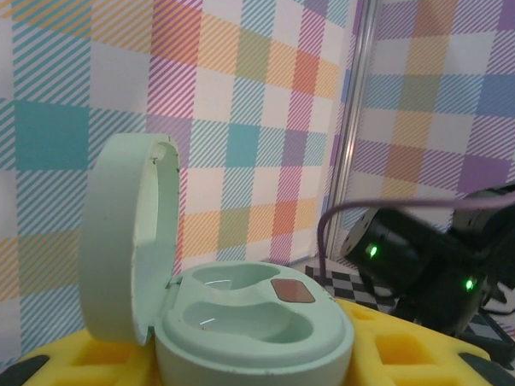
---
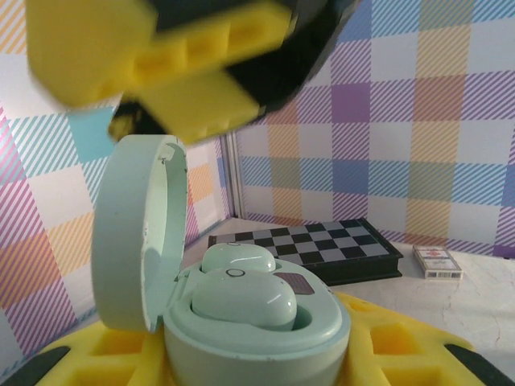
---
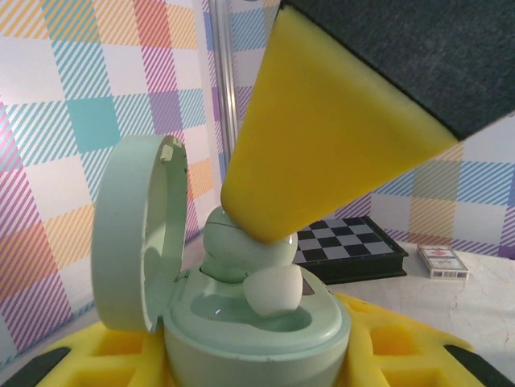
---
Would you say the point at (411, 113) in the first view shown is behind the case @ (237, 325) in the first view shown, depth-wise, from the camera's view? yes
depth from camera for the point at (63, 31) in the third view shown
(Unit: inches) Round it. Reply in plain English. The point at (63, 31) in the third view shown lies at roughly 19 inches from the camera.
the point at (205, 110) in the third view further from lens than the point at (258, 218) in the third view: yes
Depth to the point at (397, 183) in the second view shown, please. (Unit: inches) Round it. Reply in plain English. The camera depth at the point at (397, 183) in the second view shown is 29 inches.
